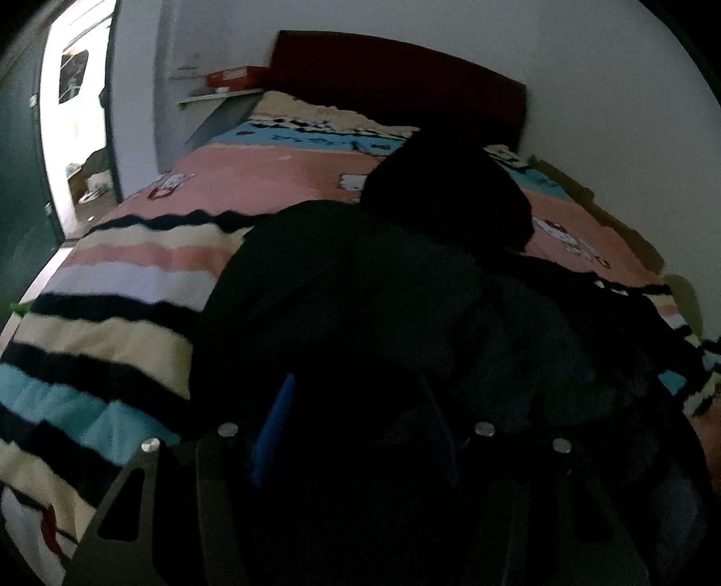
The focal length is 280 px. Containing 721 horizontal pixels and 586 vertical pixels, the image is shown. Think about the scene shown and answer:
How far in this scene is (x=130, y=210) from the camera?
336 millimetres

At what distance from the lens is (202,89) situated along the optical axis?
860 millimetres

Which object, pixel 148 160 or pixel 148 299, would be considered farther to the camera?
pixel 148 160

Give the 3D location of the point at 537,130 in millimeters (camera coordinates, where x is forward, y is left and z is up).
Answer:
(1111, -1047, 1003)

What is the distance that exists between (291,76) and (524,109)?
136.0 centimetres

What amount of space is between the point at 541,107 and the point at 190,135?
187.3 centimetres

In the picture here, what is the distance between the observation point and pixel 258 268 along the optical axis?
0.175 meters

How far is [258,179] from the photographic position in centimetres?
46.0

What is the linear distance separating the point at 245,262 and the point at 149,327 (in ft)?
0.339

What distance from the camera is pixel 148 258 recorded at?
247 millimetres

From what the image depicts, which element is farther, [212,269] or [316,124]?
[316,124]

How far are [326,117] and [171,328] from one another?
1.279 m

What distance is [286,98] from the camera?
42.13 inches

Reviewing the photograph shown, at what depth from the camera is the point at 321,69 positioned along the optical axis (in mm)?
1028

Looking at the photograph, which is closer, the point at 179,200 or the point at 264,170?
the point at 179,200

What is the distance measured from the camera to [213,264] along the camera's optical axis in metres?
0.254

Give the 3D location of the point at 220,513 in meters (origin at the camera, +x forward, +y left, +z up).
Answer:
(0.044, 0.031, -0.048)
